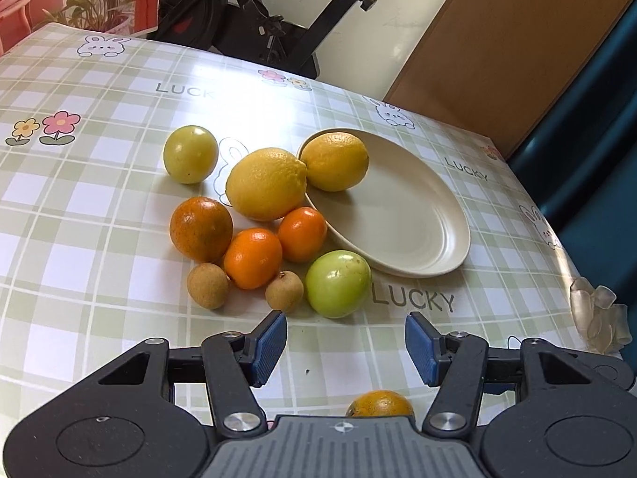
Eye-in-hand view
In this photo, the way the green apple must go, left or right, to reach the yellow-green round fruit at 191,154 is left.
Since the lone orange at 380,404 won't move, the yellow-green round fruit at 191,154 must go to the right in the image to meet it.
the depth move for the yellow-green round fruit at 191,154 to reach the cream plate at 413,220, relative to the camera, is farther
For the green apple versus the yellow-green round fruit at 191,154 in the camera frame, the vertical direction is down.
Pushing the cream plate at 413,220 to the lone orange at 380,404 moves it, in depth from the camera, closer
Horizontally in the image, the yellow-green round fruit at 191,154 is, relative to the cream plate at 413,220, to the left.
the on-screen vertical direction for getting the lone orange at 380,404 to the yellow-green round fruit at 191,154 is up
